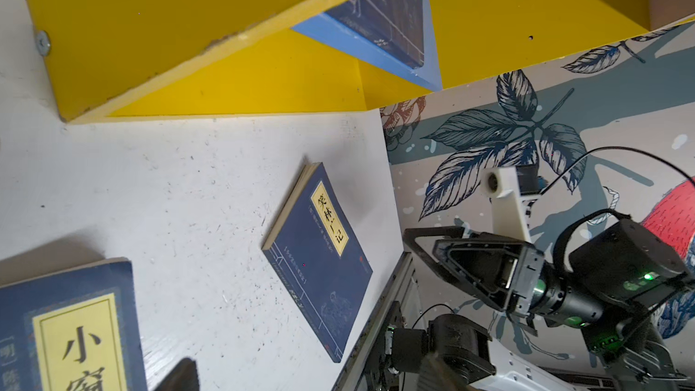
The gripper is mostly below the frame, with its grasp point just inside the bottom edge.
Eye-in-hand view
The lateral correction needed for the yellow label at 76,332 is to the left.
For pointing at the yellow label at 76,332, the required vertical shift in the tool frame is down.
